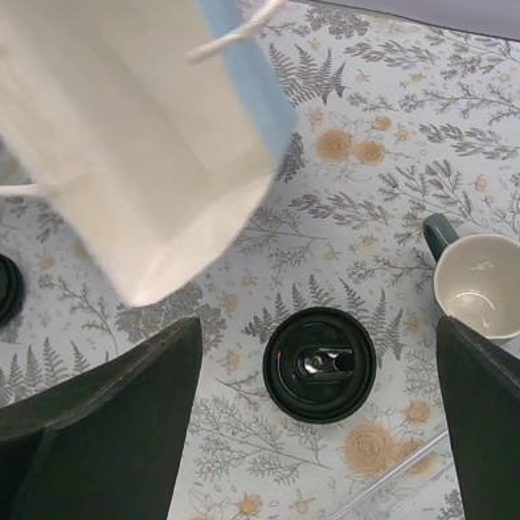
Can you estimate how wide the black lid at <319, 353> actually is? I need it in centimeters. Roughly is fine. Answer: 8
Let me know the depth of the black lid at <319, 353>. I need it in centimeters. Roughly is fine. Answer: 39
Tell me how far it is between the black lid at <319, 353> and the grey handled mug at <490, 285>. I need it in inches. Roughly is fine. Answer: 6
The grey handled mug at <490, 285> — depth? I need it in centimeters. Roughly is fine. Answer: 42
